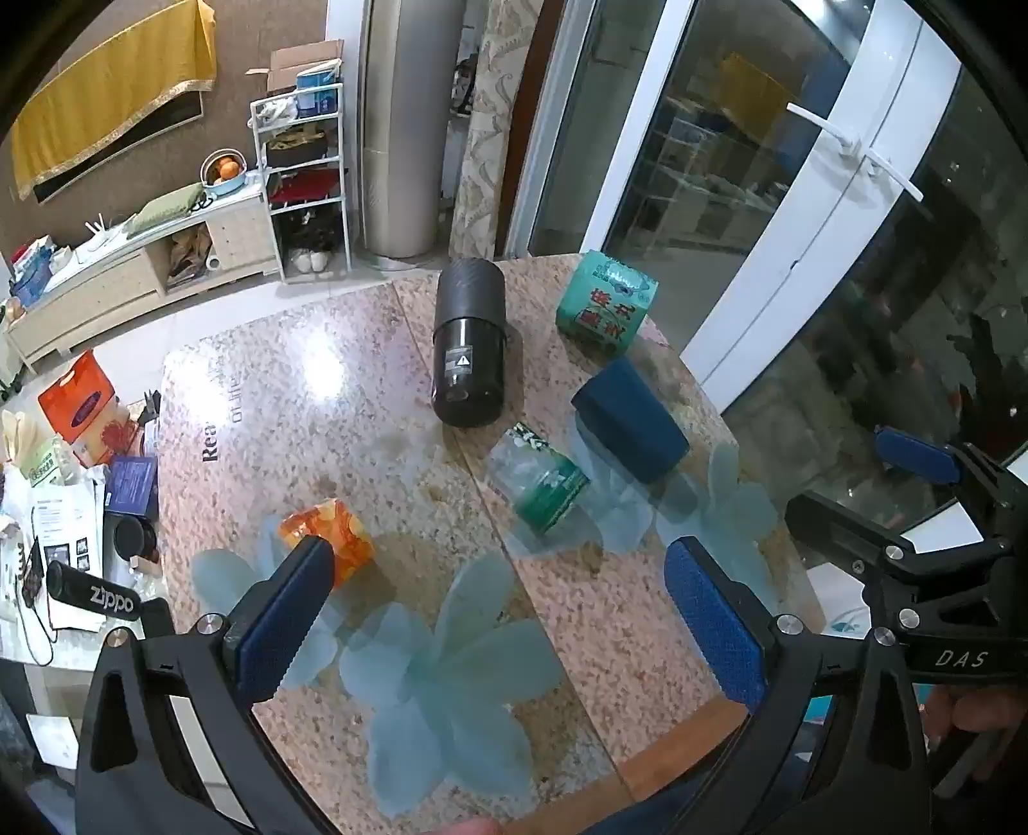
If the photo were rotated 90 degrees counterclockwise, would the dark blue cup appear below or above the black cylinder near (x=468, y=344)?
Above

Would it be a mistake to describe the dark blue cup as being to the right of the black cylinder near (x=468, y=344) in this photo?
No

